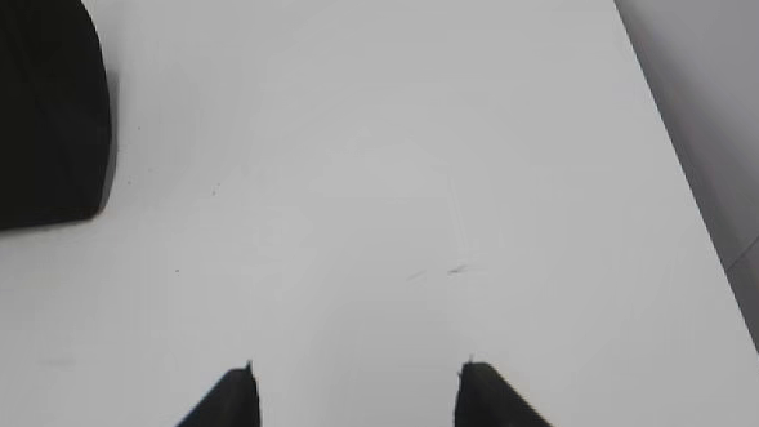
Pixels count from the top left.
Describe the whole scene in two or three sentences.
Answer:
A mostly bare white surface with a few small dark marks fills the view, and its right edge slants down toward a grey area. Part of a black object enters at the upper left. Two dark gripper fingertips poke in from the bottom with nothing held between them.
Vertically, in the tool's frame, how far is it from the tool tip's line to the point @ (23, 115)?
Answer:
In the end effector frame, the vertical misalignment between the approach axis and the point @ (23, 115) is 0.6in up.
How far does the hand have to reach forward to get level with the point @ (23, 115)?
Answer:
Depth-wise, along the approach, the point @ (23, 115) lies in front of the fingers by 9.9in.
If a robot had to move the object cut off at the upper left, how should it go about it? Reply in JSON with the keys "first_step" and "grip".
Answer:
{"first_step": "move the camera to see the whole object, since most of it is out of frame", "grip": "close gently at first, because its material and weight can't be told from this view"}
Test item: indicate whether the point @ (23, 115) is located left or right of the gripper.
Answer:
The point @ (23, 115) lies to the gripper's left.
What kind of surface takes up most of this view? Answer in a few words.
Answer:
A plain white, tabletop-like surface
